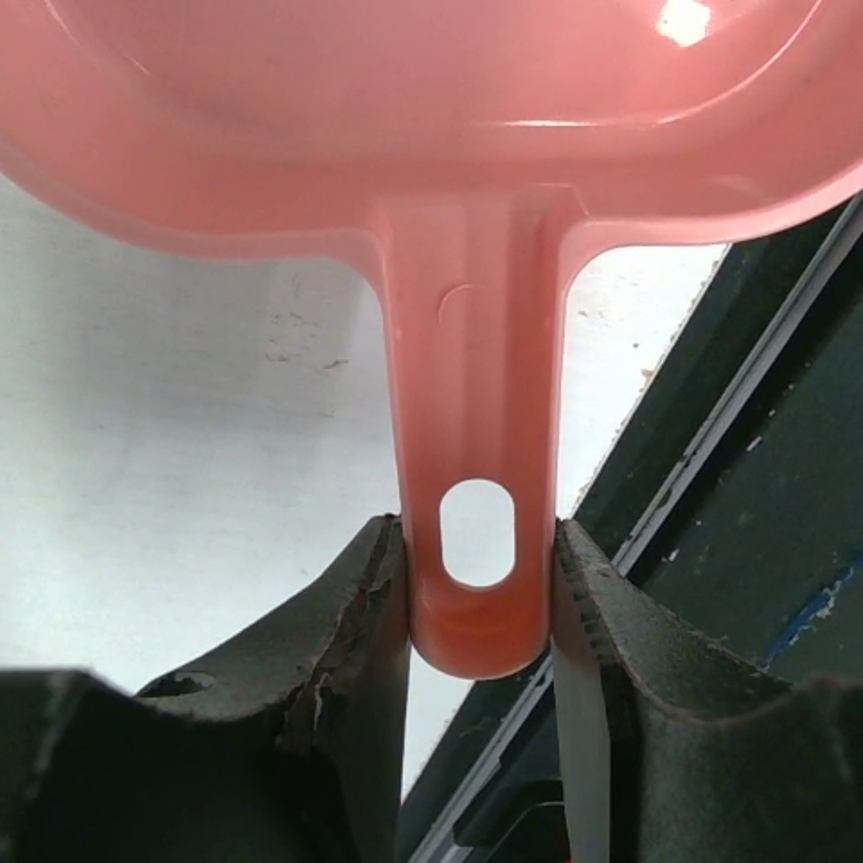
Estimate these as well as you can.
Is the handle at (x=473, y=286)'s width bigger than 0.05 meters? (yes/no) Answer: No.
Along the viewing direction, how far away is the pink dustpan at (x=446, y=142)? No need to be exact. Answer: 0.13 meters.
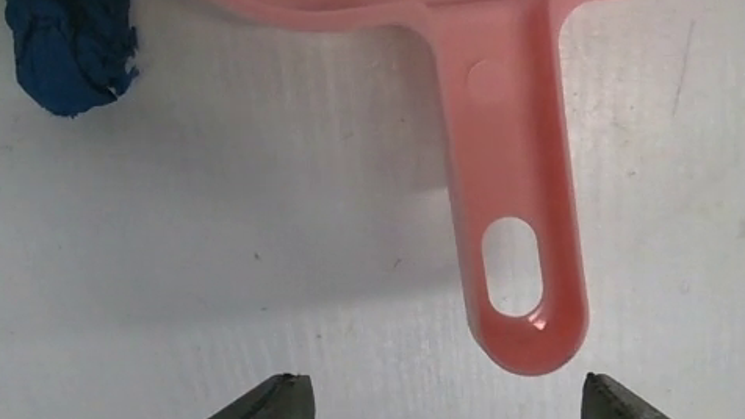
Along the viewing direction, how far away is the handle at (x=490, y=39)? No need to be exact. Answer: 0.15 meters.
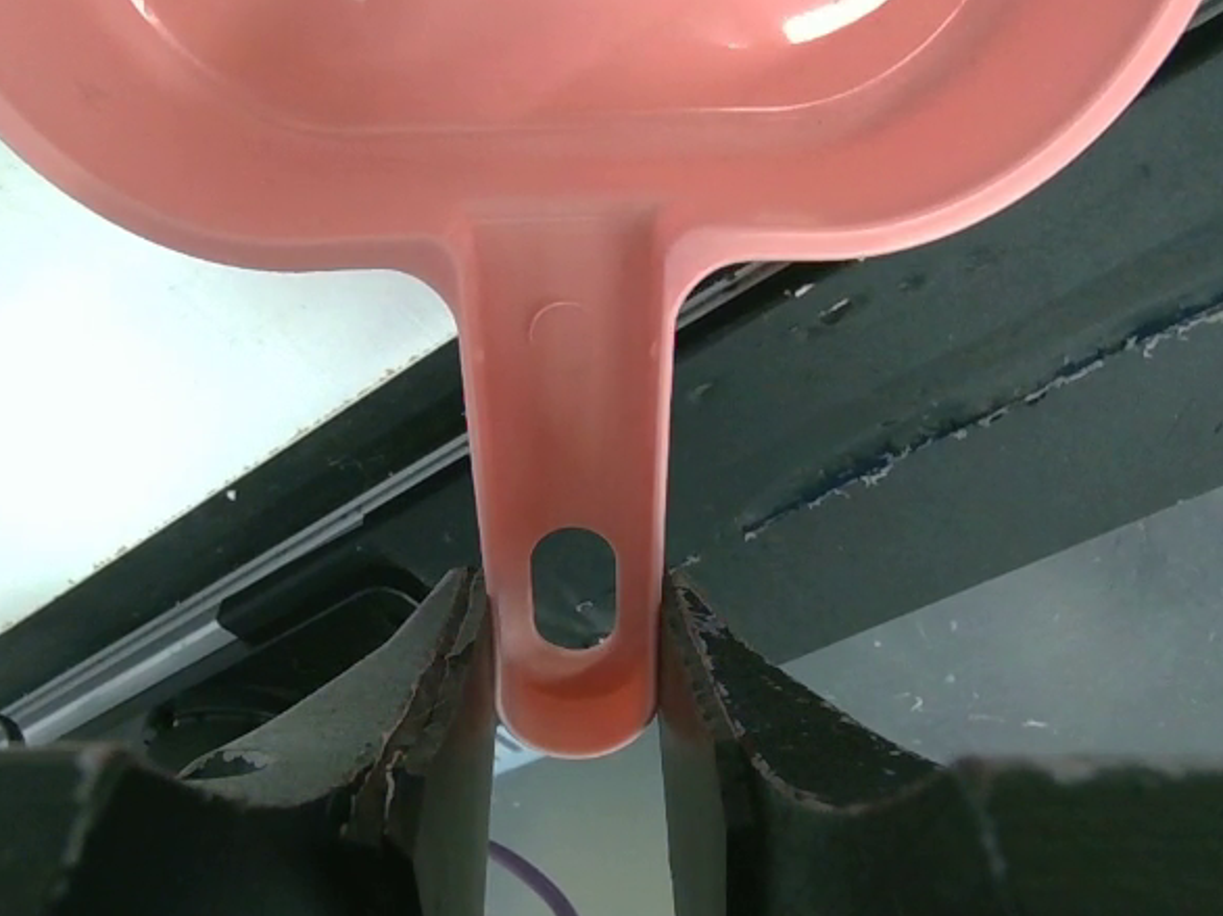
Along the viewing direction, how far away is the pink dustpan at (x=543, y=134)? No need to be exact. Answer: 0.13 meters.
